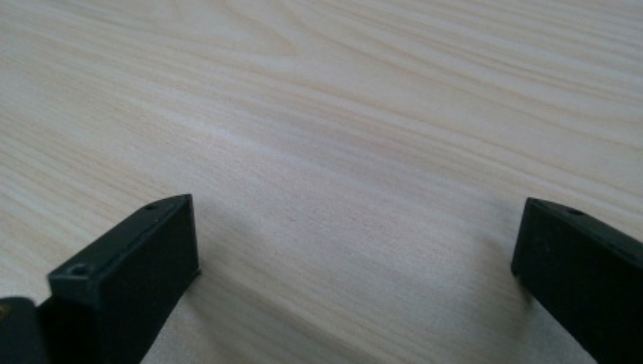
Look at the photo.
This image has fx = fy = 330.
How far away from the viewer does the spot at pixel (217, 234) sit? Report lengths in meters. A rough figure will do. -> That's 0.10 meters.
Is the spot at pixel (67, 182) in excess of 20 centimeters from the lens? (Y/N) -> N
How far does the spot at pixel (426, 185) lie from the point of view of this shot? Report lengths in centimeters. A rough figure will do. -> Its depth is about 11 centimeters.
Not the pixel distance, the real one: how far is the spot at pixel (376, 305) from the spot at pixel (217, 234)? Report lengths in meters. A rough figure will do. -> It comes to 0.05 meters.
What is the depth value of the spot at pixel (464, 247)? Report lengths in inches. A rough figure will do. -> It's 4 inches away.
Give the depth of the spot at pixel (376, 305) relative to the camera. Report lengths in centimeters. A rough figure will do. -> Looks like 9 centimeters.
